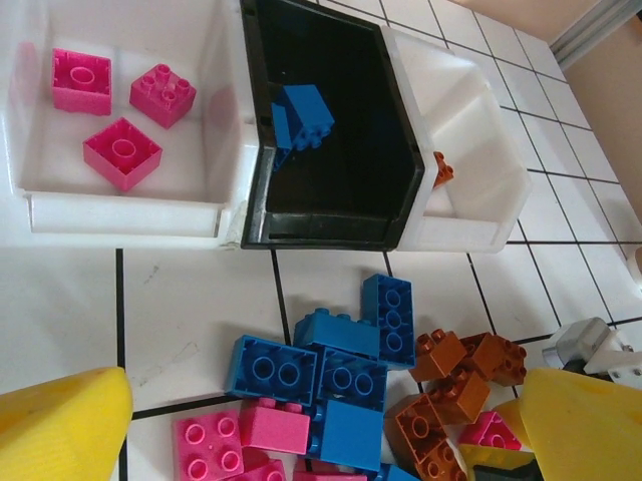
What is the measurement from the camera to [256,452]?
222 mm

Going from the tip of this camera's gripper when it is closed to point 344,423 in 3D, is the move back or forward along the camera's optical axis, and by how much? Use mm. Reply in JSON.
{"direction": "forward", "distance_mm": 131}

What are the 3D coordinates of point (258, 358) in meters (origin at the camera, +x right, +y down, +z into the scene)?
(-0.035, 0.066, 0.227)

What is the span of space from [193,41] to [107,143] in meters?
0.108

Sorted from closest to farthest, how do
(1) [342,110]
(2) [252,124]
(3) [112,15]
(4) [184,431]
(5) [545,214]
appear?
(4) [184,431] → (2) [252,124] → (3) [112,15] → (1) [342,110] → (5) [545,214]

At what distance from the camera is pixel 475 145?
0.370 m

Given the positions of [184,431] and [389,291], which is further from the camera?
[389,291]

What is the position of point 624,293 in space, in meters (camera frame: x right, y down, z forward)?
(0.376, 0.062, 0.484)

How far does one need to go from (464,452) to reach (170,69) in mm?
336

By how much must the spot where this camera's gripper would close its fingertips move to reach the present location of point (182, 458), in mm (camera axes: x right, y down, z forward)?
(-69, 72, 100)

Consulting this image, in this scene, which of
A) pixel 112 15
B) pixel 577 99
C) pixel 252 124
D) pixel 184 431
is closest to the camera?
pixel 184 431

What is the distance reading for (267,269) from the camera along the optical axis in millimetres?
277

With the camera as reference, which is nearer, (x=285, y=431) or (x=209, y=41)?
(x=285, y=431)

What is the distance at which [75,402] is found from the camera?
0.075m

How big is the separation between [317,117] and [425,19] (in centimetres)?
33.7

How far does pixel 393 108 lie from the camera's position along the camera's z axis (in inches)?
11.45

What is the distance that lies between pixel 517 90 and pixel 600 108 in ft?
0.787

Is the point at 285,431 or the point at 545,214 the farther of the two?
the point at 545,214

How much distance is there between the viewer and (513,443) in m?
0.289

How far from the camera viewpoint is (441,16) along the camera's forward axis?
561mm

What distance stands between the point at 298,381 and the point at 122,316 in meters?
0.108

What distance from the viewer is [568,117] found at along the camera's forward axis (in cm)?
62.1

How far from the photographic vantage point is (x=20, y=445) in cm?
6.2

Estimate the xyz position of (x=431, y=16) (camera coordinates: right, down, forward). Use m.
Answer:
(0.157, -0.315, 0.546)

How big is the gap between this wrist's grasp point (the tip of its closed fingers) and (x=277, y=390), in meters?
0.145

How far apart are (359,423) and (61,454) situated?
0.607 ft

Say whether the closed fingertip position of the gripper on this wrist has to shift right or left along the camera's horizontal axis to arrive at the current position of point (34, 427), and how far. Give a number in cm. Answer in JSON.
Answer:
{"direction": "left", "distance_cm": 4.8}
